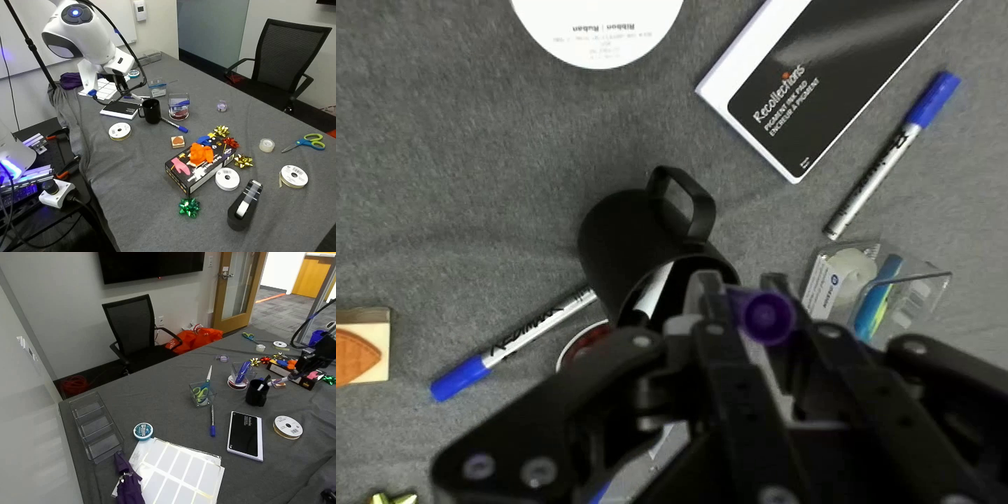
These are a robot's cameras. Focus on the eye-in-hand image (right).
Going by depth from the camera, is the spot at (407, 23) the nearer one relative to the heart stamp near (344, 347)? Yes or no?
Yes
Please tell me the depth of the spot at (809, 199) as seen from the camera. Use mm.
That's 459 mm.
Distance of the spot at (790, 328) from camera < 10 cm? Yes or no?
No
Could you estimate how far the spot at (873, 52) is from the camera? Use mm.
About 385 mm from the camera.
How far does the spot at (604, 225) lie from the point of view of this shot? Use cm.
34.5 cm from the camera.
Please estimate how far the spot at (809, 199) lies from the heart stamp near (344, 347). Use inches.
~14.9 in
